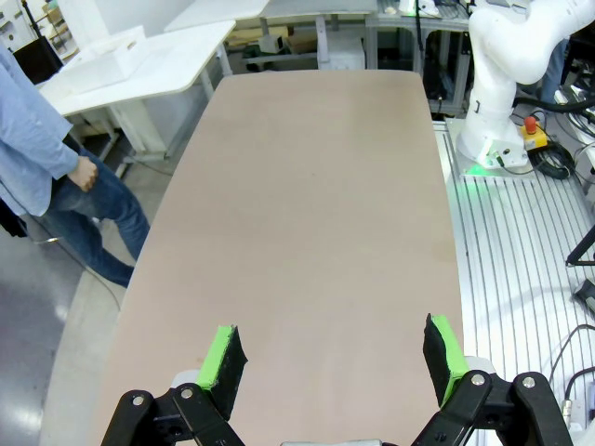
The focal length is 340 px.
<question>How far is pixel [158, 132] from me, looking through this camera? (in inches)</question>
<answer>Its depth is about 81.4 in.</answer>
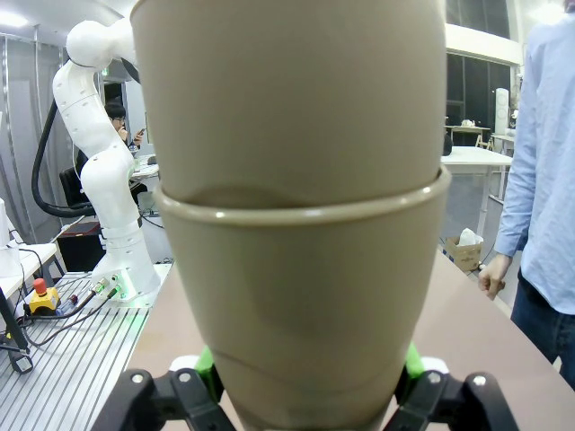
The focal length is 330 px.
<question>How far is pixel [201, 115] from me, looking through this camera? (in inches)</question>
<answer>Its depth is about 2.0 in.</answer>
